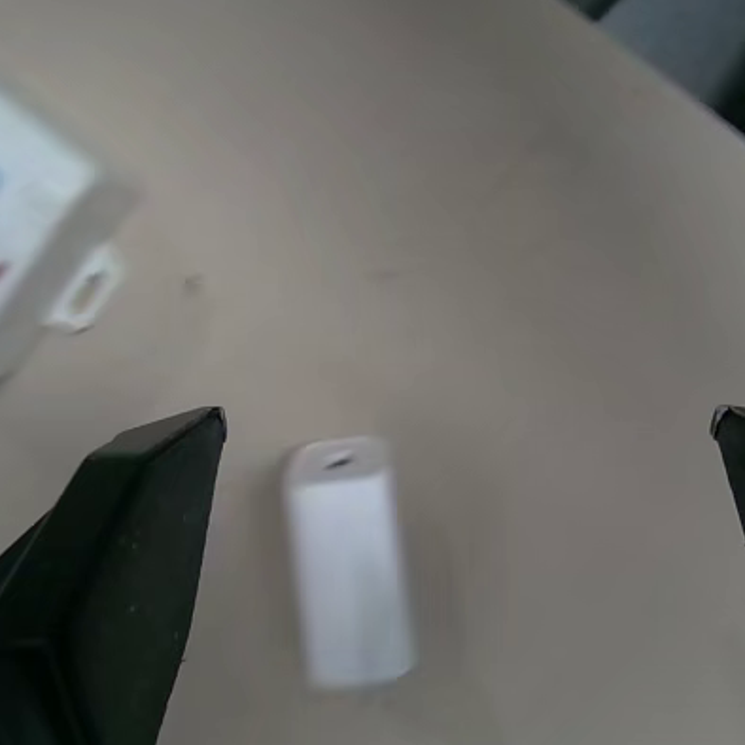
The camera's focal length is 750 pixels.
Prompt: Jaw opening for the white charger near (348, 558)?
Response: approximately 2.4 centimeters

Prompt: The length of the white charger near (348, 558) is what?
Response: approximately 5.7 centimeters

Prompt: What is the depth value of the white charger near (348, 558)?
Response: approximately 16.6 centimeters

